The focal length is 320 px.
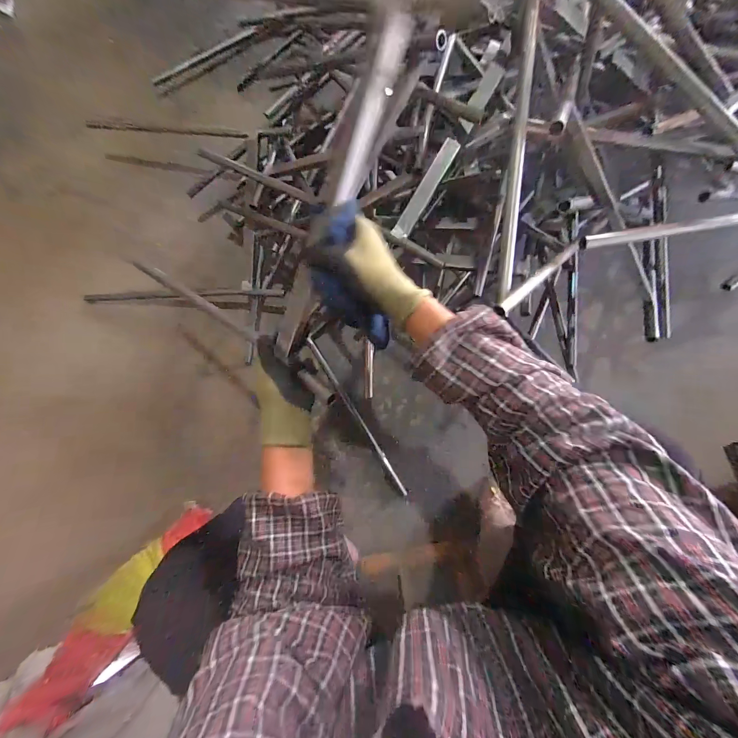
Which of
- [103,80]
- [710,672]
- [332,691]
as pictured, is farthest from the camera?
[103,80]

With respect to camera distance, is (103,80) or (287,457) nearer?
(287,457)

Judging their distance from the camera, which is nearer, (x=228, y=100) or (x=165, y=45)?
(x=228, y=100)

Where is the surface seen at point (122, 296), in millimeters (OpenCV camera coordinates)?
(-759, -223, 973)

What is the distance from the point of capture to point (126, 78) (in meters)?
1.310

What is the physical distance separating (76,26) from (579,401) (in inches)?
79.99

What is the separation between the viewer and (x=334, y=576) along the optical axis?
37.7cm

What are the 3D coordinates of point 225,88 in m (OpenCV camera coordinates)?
(-0.426, -0.830, 0.937)

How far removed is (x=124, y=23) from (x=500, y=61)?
62.53 inches

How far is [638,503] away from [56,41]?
208.7 centimetres

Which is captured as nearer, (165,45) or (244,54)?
(244,54)

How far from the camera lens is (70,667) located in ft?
2.139

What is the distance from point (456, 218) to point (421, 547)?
2.487ft

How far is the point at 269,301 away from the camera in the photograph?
852 mm

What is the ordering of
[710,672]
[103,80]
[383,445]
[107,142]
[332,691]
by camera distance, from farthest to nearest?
[103,80]
[107,142]
[383,445]
[332,691]
[710,672]

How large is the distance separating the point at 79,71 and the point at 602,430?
6.677 feet

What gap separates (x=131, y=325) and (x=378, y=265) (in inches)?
40.83

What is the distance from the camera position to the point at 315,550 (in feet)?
1.136

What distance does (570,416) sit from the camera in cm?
28.1

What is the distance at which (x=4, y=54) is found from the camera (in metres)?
1.114

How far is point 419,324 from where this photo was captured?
1.111 feet

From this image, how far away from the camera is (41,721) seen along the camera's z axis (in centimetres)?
61.3

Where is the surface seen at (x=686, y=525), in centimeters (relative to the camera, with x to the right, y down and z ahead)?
(19.6, 9.7, 19.6)
